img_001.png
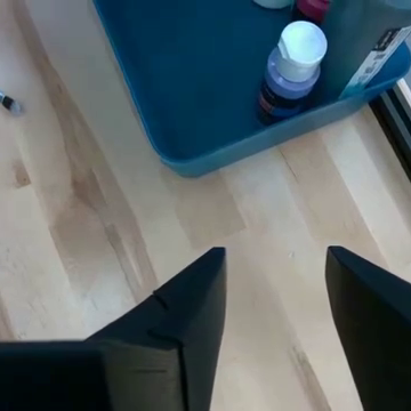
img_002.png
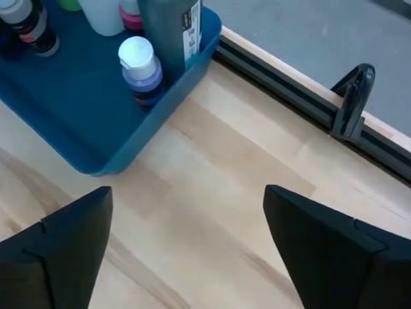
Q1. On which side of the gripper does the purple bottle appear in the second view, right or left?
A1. left

